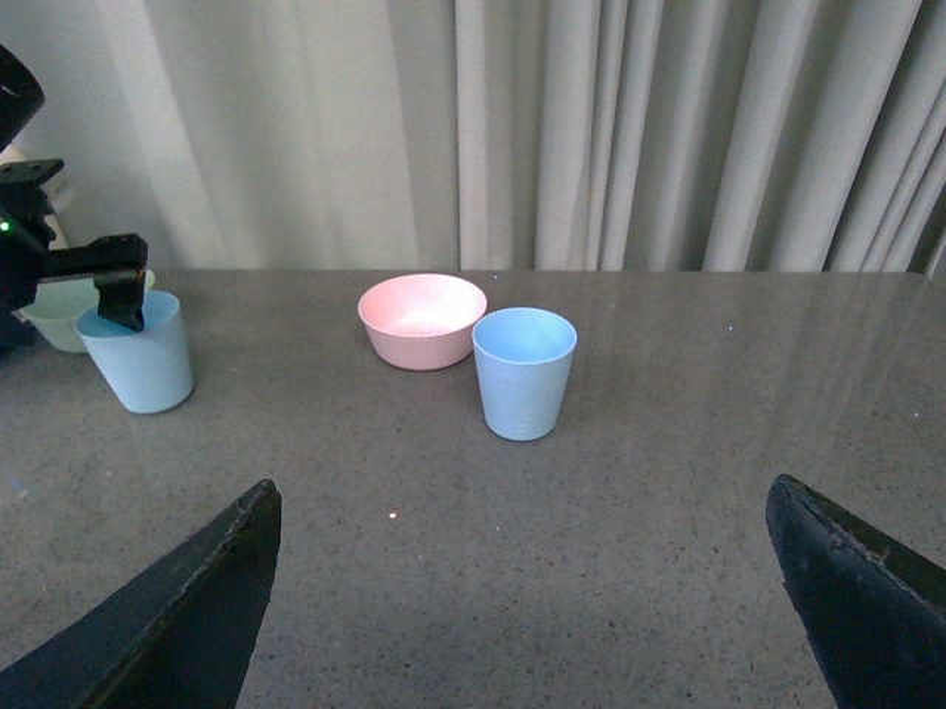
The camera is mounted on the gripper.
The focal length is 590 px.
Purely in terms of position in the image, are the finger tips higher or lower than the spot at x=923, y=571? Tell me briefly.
The finger tips are higher in the image.
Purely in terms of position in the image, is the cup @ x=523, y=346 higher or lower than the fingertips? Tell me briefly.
In the image, the cup @ x=523, y=346 appears higher than the fingertips.
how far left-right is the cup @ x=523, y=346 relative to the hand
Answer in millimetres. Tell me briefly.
The lateral move that lines the hand up with the cup @ x=523, y=346 is 32 millimeters right.
